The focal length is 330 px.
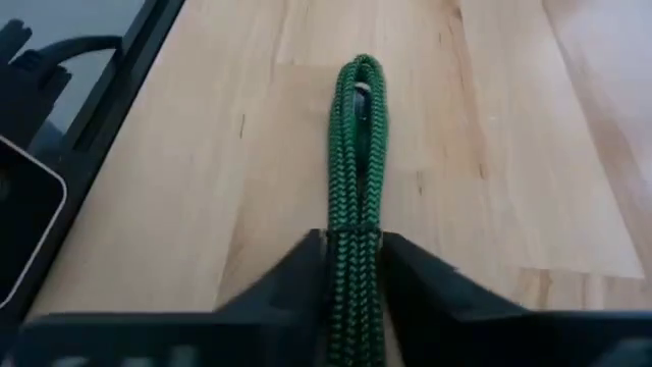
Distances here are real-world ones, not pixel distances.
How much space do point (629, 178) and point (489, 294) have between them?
0.11 m

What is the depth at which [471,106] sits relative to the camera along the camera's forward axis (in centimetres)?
14.6

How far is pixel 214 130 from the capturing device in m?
0.14

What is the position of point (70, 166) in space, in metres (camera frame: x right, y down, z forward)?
(-0.097, -0.007, 0.126)

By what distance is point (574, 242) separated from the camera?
0.379 ft

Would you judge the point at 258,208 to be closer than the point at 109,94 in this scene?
Yes

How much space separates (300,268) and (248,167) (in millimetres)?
64

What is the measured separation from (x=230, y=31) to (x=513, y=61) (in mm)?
143

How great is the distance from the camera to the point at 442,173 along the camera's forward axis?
0.13 m

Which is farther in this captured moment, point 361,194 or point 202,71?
point 202,71

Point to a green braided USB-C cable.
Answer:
[357, 144]

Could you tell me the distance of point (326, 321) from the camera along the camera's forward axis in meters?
0.09

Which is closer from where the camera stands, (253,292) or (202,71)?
(253,292)

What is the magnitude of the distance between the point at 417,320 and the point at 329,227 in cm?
4.2

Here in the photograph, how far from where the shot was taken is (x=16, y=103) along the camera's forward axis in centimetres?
10.9

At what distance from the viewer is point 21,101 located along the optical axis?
0.364 feet

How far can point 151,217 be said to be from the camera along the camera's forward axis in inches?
4.76

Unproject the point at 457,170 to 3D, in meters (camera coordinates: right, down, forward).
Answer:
(0.053, -0.006, 0.130)
